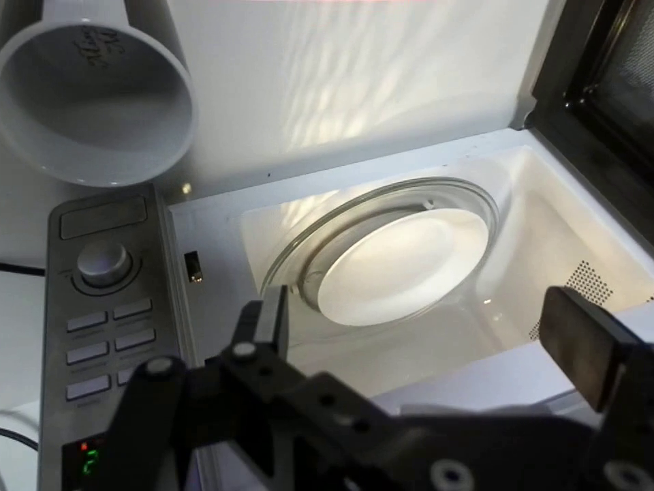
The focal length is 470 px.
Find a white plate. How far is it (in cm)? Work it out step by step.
Location: (417, 256)
Endpoints: (319, 308), (486, 225)
Size in pixels = √((486 − 319)² + (308 − 225)²) = 186 px
Actual size ≈ 18.8 cm
Depth = focal length × actual size ÷ size in pixels = 470 × 18.8 ÷ 186 = 47.5 cm
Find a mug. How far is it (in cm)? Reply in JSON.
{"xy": [92, 108], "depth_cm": 26.3}
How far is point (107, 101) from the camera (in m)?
0.267
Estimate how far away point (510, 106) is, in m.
0.448
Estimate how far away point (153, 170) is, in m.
0.250
